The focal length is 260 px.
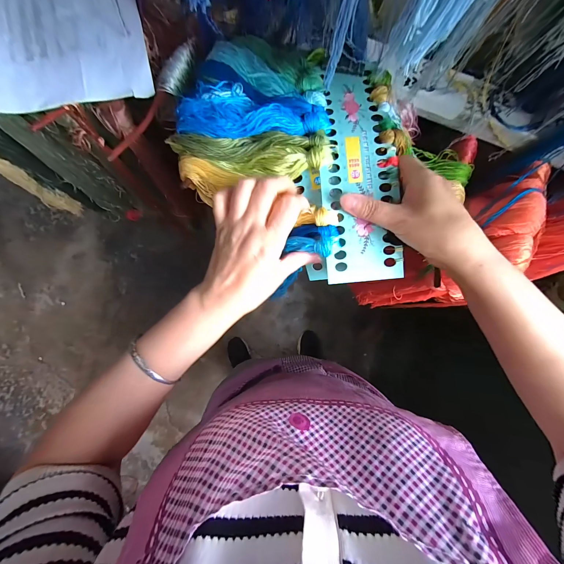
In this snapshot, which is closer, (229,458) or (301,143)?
(229,458)

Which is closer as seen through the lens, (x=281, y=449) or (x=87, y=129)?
(x=281, y=449)

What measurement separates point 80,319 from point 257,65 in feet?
4.547

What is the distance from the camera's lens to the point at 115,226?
123.0cm

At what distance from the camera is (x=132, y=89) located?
1.122ft

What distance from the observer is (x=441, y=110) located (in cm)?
33.6

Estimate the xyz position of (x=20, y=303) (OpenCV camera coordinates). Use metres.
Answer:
(-1.212, 0.099, 1.220)

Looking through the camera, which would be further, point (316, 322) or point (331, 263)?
point (316, 322)

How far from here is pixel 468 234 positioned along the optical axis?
22.7cm

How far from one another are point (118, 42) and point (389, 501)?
560 mm

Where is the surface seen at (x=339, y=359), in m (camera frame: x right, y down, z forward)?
(0.292, 0.394, 1.331)

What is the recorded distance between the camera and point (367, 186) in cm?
27.8

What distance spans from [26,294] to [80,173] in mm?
978

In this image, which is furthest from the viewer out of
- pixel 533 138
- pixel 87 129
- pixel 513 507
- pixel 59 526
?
pixel 87 129

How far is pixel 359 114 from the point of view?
0.936 ft

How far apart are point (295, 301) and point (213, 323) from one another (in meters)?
1.079

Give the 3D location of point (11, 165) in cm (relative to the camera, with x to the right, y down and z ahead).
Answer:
(-61.4, -26.4, 59.6)

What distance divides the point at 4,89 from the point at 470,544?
634 millimetres

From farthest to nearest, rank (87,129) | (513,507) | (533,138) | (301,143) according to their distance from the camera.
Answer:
(87,129) → (533,138) → (301,143) → (513,507)

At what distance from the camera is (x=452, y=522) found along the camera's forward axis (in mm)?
157

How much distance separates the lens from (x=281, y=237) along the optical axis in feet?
0.829

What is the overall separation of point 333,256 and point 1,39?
0.518 m

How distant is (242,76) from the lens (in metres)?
0.303
